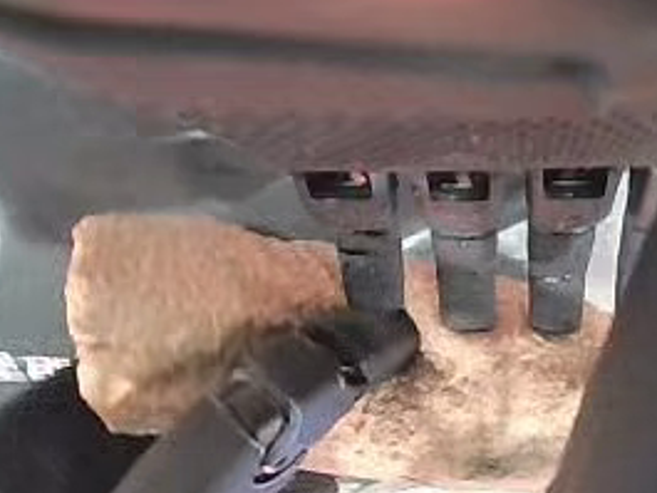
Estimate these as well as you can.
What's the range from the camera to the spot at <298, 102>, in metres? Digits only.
0.077
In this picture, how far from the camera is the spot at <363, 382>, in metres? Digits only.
0.170
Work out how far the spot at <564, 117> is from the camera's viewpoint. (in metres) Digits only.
0.074
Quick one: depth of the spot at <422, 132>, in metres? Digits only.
0.083
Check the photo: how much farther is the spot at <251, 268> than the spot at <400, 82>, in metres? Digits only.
0.115
